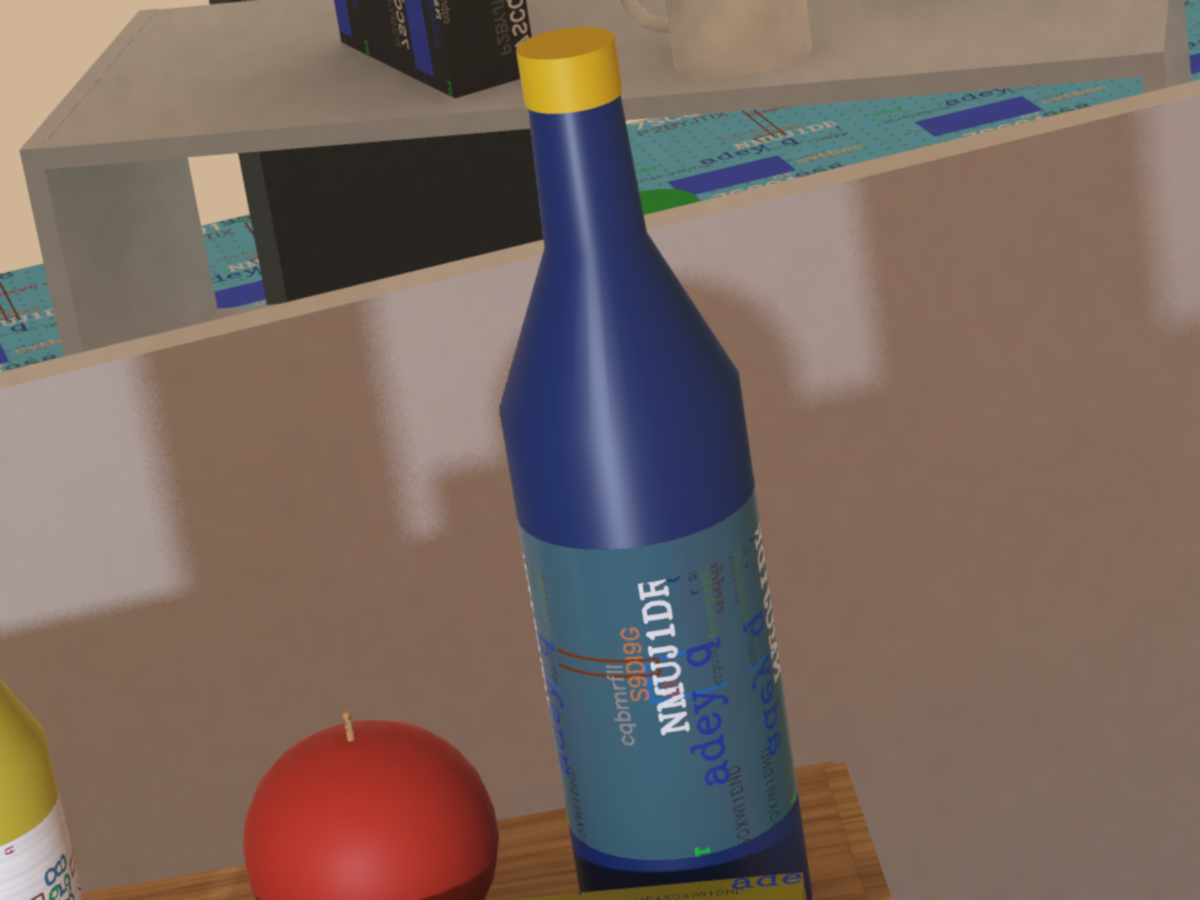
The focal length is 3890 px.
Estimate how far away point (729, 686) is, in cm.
122.0
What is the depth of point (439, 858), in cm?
124.4
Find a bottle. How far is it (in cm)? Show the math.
Location: (639, 522)
Opposite edges: (567, 28), (689, 882)
Span in pixels = √((689 - 567)² + (882 - 28)²) = 863 px
Physical span ≈ 27.6 cm
Distance from the camera = focal length · physical span / span in pixels = 3890 · 27.6 / 863 = 124.4 cm
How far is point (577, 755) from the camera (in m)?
1.24
